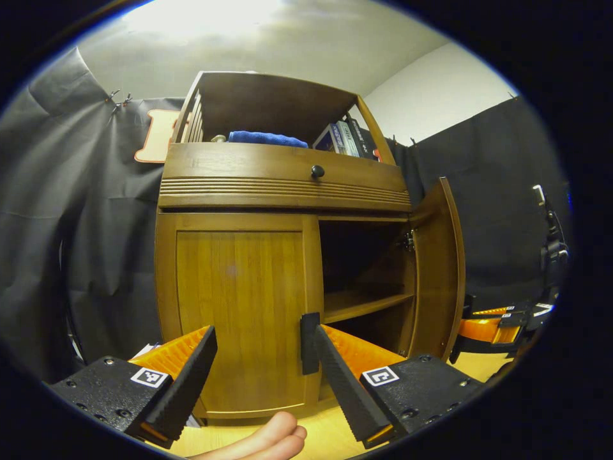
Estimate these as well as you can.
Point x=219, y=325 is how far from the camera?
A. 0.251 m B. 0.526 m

A. 0.251 m

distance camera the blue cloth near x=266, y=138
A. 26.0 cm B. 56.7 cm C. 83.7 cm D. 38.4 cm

D. 38.4 cm

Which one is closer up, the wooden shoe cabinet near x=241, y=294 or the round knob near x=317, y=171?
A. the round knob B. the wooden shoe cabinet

B. the wooden shoe cabinet

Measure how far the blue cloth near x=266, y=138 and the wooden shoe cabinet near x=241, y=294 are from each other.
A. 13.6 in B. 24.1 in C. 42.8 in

A. 13.6 in

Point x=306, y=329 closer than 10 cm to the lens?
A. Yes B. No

B. No

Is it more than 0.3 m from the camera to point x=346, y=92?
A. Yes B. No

A. Yes

